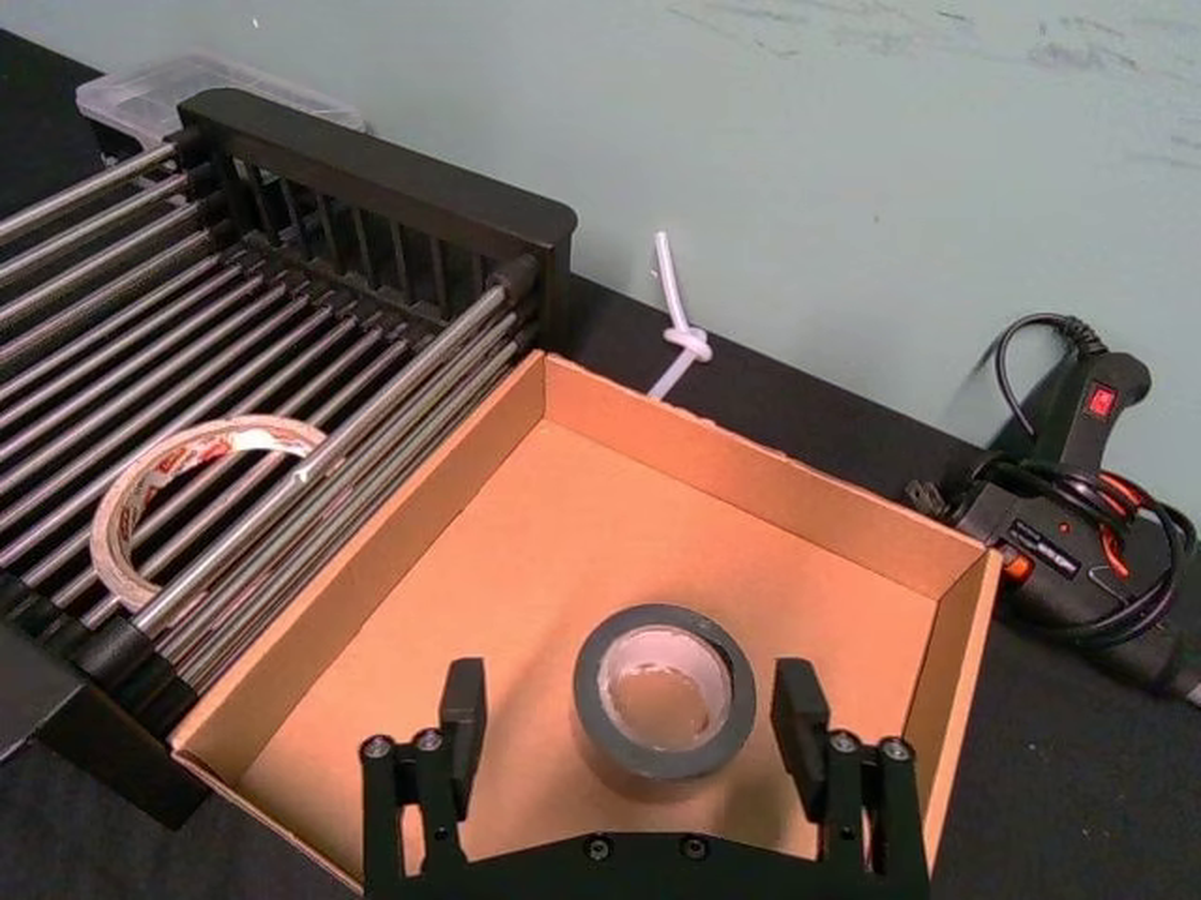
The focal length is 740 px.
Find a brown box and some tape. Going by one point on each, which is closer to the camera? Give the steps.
Brown box: at (582, 501), depth ~ 31.7 cm
Tape: at (665, 683), depth ~ 26.5 cm
Compare the depths: 26.5 < 31.7
Closer: tape
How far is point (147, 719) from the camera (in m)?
0.197
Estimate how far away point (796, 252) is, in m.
0.349
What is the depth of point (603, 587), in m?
0.290
